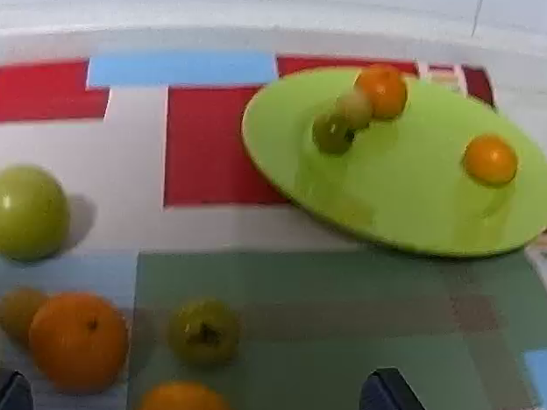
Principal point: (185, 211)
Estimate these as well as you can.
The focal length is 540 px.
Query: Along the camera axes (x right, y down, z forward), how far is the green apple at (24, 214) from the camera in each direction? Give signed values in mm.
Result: (-83, -5, 252)
